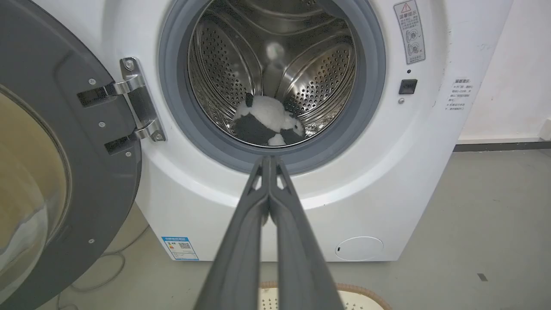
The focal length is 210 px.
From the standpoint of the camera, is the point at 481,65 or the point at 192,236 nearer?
the point at 481,65

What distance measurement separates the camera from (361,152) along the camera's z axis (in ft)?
1.247

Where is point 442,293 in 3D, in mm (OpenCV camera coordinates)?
(414, 350, 486)

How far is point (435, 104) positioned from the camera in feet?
0.996

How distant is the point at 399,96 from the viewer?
32.0 cm

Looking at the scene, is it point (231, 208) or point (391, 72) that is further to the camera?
point (231, 208)

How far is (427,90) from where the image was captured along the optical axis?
0.306m

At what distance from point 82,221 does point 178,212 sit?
0.177 meters

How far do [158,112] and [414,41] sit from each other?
0.403m

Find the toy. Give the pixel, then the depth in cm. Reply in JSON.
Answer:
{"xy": [267, 121], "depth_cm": 57.5}

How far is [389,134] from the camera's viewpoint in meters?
0.356

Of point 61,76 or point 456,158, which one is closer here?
point 61,76

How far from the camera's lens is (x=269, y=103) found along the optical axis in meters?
0.591

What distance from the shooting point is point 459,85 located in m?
0.287

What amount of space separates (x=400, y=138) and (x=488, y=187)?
2.426ft

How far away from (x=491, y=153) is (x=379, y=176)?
96.7cm

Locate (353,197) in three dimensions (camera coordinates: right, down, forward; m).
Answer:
(0.158, 0.094, 0.412)

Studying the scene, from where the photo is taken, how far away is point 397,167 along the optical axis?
367mm
